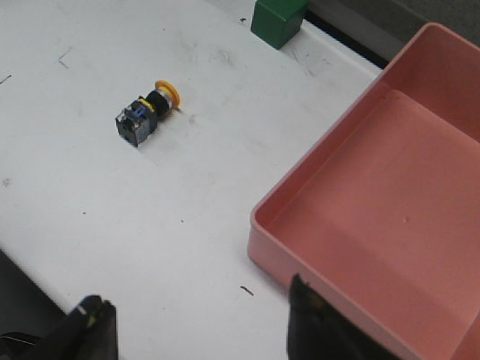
how far is the hand from the pink bin seen at (374, 216) at the finger tips
Give it in millimeters.

416 mm

